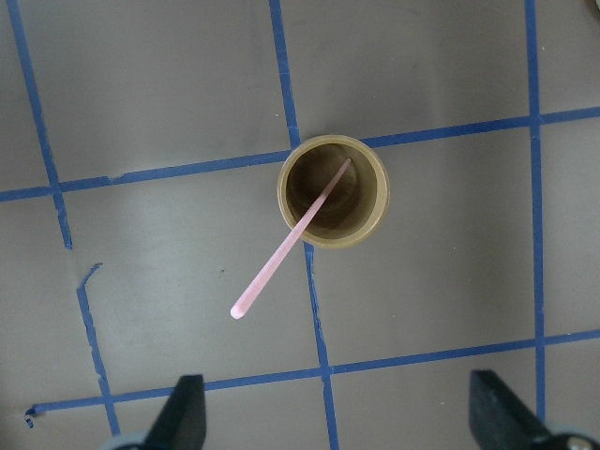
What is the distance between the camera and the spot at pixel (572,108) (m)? 0.426 m
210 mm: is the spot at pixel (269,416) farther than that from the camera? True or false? true
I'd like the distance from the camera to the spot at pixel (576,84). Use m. 0.421 m
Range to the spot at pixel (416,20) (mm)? 407 mm
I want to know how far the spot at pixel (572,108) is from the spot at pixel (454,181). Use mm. 134 mm
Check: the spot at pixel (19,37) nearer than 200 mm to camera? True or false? false
